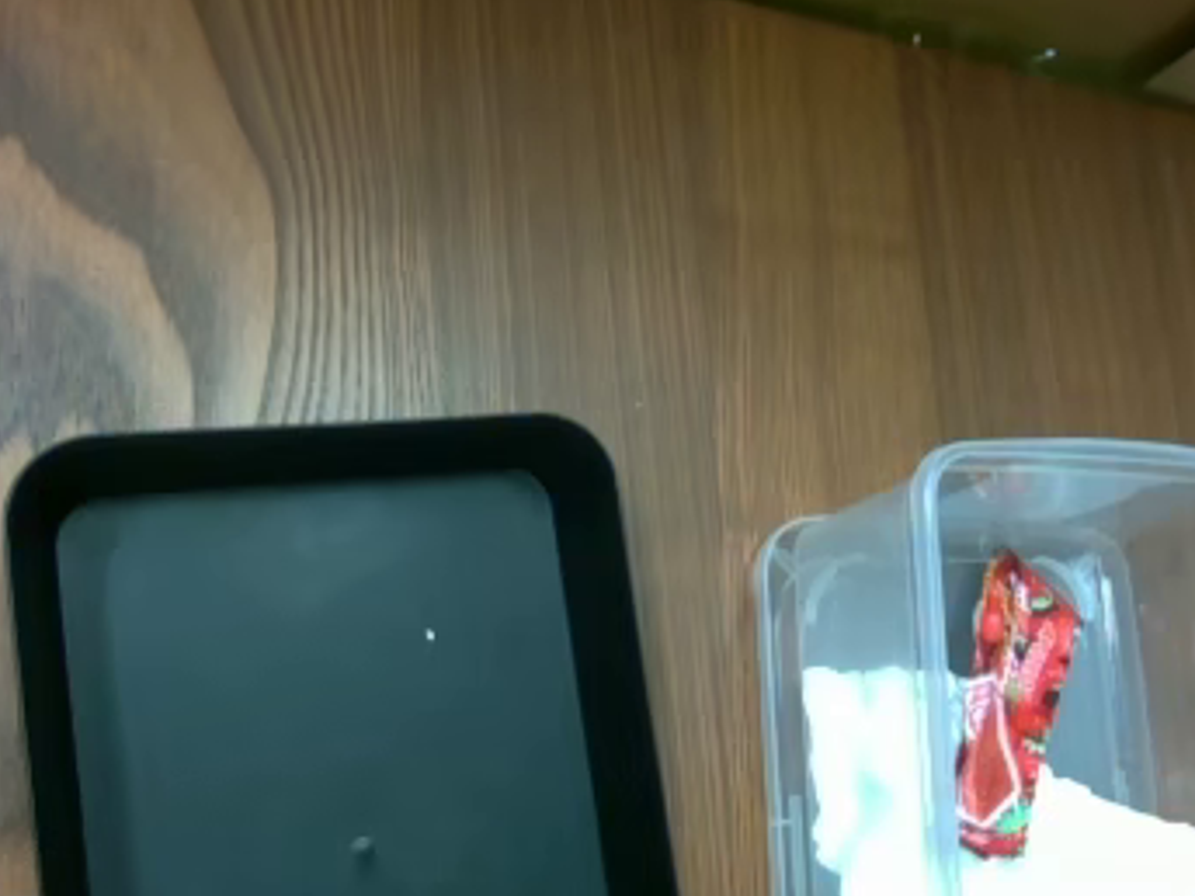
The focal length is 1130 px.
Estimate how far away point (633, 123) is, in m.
0.455
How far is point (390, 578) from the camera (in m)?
0.390
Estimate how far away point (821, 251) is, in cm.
47.9
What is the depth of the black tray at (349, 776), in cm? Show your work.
True size ≈ 19.9 cm
Opposite edges: (38, 848), (656, 784)
Apparent size = √((656 − 38)² + (848 − 784)²) = 621 px
Depth = focal length × true size ÷ apparent size = 1130 × 19.9 ÷ 621 = 36.2 cm
